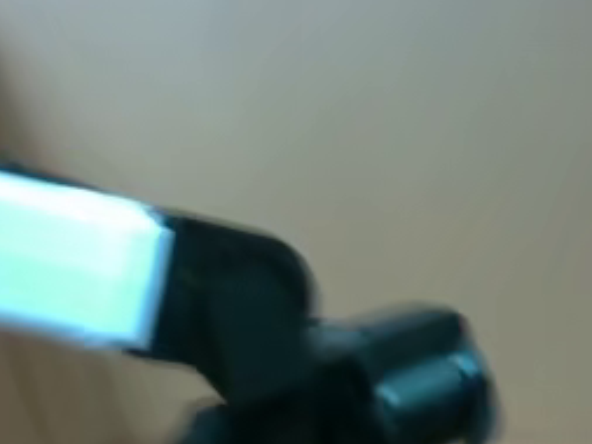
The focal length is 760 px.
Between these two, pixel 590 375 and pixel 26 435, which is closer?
pixel 590 375

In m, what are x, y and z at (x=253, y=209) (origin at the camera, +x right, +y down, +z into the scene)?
(-0.044, -0.013, 0.849)

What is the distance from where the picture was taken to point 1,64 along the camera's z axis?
1.066 meters

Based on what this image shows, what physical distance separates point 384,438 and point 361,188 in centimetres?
47.1

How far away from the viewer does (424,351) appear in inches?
12.46

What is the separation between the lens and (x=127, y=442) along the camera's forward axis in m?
1.067

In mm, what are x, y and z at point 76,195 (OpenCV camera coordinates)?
(-76, -9, 278)

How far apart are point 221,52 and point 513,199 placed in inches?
13.90

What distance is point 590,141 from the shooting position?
0.596 m

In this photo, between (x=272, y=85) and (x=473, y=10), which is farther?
(x=272, y=85)

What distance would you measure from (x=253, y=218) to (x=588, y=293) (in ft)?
1.235

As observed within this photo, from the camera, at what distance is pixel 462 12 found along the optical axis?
0.638m

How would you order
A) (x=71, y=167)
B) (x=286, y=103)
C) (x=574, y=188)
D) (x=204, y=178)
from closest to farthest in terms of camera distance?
(x=574, y=188), (x=286, y=103), (x=204, y=178), (x=71, y=167)

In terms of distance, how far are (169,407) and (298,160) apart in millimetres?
442

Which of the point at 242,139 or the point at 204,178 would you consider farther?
the point at 204,178

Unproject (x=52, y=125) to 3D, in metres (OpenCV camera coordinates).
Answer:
(-0.313, -0.125, 1.037)

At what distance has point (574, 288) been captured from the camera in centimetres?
63.5

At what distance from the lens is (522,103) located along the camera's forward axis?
62.4 centimetres

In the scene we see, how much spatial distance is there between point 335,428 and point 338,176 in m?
0.478

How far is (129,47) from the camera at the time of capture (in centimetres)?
90.5

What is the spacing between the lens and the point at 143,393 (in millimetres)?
1074

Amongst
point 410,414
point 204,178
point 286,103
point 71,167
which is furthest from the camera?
point 71,167

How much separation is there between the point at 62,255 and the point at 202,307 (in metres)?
0.051
